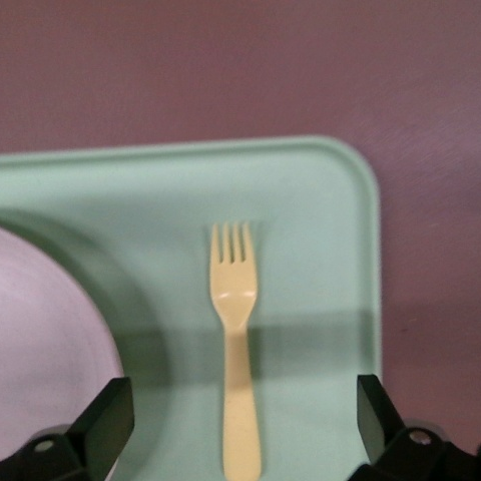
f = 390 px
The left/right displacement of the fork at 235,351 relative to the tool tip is 0.3 inches left.
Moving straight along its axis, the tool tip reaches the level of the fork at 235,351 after 2.2 inches.
